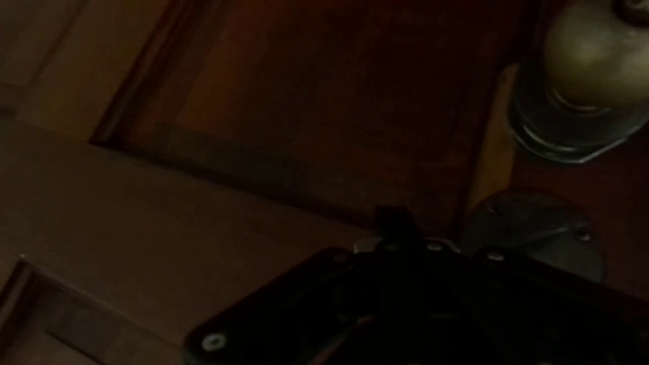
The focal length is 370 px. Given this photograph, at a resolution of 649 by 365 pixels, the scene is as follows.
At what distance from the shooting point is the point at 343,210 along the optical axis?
236 millimetres

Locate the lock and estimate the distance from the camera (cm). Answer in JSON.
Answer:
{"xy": [538, 225], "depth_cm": 18.0}

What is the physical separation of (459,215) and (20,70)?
0.412 meters

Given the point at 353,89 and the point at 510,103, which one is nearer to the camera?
the point at 510,103

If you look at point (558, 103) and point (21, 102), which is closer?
point (558, 103)

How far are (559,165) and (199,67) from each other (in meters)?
0.270

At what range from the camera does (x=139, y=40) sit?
0.326m

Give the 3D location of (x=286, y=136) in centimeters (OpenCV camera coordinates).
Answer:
(-2.9, -3.5, 26.8)

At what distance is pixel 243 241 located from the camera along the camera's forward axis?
0.230m

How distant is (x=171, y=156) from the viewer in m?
0.288

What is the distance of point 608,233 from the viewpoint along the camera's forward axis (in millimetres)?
184

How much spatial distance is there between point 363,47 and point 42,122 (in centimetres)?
27.7

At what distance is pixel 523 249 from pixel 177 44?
30.8 centimetres

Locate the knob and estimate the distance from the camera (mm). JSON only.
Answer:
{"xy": [598, 61], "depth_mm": 148}

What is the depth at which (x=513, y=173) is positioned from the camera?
0.203 meters

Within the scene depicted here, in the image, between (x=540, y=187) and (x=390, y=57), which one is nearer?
(x=540, y=187)

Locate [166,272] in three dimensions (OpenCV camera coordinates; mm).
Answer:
(-102, 56, 236)

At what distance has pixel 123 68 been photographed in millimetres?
319

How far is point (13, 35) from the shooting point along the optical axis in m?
0.376
